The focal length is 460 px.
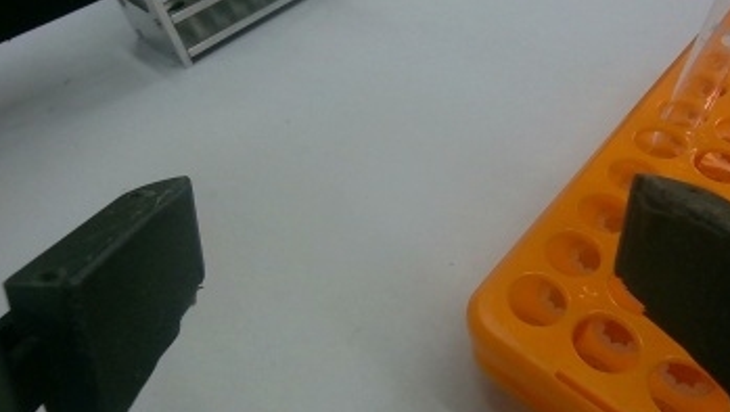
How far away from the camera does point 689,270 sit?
0.072 meters

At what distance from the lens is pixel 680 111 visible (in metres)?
0.183

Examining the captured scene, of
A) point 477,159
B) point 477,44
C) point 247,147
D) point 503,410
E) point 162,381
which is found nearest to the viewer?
point 503,410

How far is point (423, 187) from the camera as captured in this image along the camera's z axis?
251mm

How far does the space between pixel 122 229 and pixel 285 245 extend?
0.558 feet

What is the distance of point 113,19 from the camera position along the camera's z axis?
18.33 inches

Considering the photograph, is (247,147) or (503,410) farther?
(247,147)

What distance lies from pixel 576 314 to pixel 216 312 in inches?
6.32

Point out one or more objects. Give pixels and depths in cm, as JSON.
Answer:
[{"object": "orange rack", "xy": [664, 157], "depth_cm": 17.7}]

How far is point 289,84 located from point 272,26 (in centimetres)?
9.8

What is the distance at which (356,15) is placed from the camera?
1.281 feet

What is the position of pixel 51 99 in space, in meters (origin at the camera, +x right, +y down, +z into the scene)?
(-0.263, -0.089, 0.382)

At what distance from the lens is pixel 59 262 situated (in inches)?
2.51

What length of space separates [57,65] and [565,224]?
1.508ft

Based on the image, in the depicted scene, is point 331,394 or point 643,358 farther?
point 331,394

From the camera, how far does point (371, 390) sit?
0.185m

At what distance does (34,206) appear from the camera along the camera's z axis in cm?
29.6

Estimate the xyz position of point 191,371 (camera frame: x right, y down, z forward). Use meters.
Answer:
(-0.077, 0.073, 0.203)
